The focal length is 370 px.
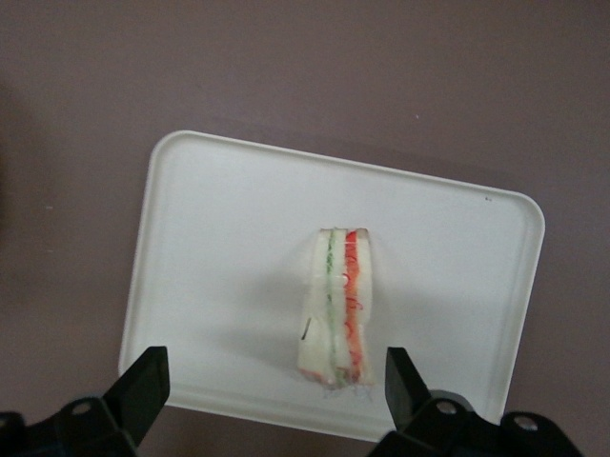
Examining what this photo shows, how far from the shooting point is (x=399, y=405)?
4.94 inches

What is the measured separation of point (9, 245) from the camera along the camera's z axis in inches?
14.01

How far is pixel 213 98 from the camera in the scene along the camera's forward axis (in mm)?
348

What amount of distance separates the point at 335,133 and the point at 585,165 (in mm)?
242

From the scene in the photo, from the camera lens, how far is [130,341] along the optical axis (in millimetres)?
359

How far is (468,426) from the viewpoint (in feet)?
0.322

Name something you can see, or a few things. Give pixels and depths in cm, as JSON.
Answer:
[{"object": "tray", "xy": [220, 238], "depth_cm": 35.3}]

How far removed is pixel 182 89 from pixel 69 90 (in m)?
0.108

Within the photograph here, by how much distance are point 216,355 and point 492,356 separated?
0.270 metres

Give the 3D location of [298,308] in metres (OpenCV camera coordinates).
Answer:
(-0.009, 0.073, 0.358)

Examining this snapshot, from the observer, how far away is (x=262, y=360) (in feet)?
1.181

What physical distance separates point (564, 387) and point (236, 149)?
0.397 m

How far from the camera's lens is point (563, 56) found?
0.347m

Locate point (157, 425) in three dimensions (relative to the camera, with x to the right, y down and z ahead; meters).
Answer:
(-0.149, 0.191, 0.366)

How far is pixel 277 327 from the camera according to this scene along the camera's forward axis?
35.8 centimetres
